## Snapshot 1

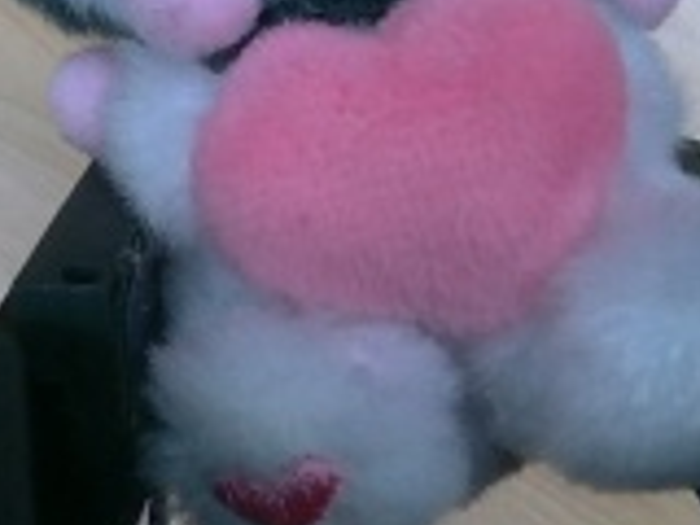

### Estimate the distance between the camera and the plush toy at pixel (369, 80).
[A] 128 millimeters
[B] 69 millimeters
B

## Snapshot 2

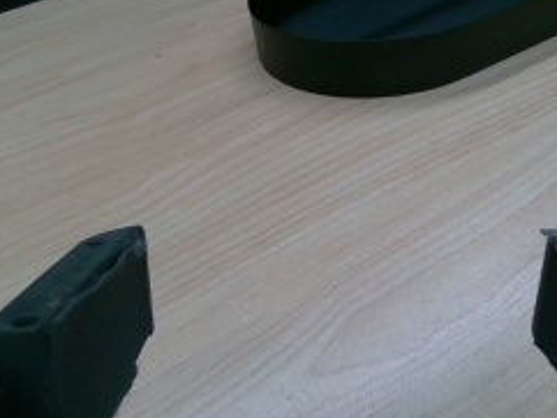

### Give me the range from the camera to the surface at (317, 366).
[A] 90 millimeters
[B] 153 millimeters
B

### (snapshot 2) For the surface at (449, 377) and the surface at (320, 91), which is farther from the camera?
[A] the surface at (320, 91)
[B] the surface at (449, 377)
A

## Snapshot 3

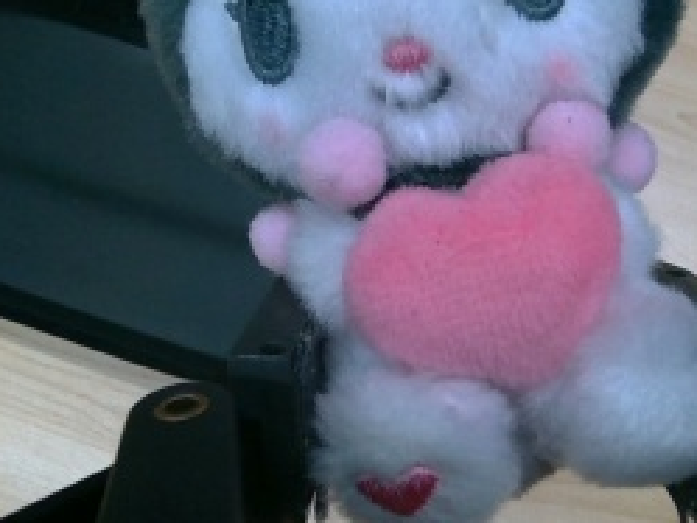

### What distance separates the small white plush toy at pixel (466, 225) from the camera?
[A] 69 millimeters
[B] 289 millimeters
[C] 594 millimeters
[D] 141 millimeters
A

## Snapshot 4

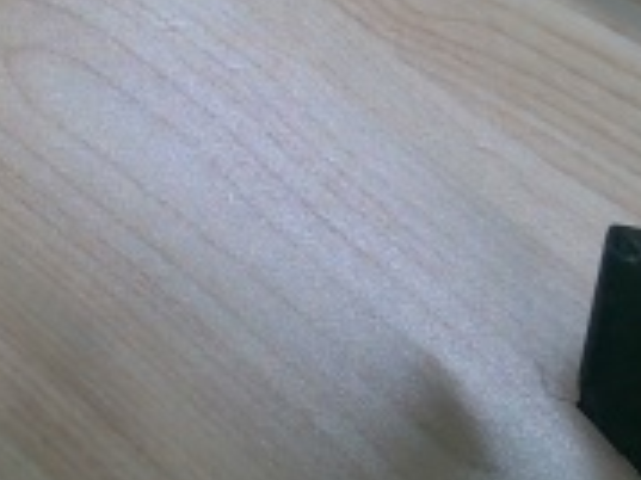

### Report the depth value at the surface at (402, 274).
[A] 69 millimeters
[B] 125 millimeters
B

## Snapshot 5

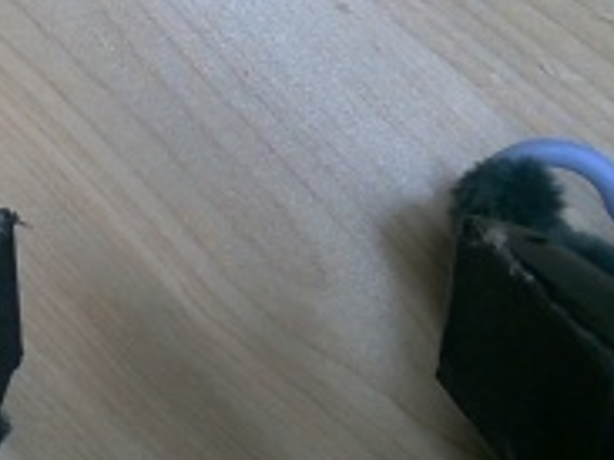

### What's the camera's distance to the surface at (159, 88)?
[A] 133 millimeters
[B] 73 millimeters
A

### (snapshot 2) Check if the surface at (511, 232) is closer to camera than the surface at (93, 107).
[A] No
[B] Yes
B

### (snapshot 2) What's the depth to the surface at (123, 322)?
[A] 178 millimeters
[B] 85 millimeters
B

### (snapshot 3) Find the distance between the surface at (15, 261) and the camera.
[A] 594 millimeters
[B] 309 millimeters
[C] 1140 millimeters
B

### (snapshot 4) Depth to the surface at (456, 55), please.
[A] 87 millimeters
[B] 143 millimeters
B

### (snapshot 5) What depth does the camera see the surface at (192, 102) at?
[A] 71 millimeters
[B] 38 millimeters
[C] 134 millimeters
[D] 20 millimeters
C

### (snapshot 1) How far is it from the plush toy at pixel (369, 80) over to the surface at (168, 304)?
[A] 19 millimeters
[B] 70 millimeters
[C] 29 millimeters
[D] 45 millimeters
C

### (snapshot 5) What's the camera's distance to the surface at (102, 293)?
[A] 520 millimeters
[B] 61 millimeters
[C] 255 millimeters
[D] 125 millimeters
D

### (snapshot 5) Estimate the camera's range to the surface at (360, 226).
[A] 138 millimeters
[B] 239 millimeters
A

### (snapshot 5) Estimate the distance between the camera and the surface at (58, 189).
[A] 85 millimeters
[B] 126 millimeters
B

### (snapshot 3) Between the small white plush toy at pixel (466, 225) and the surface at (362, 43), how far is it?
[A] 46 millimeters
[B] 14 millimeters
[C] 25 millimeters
C

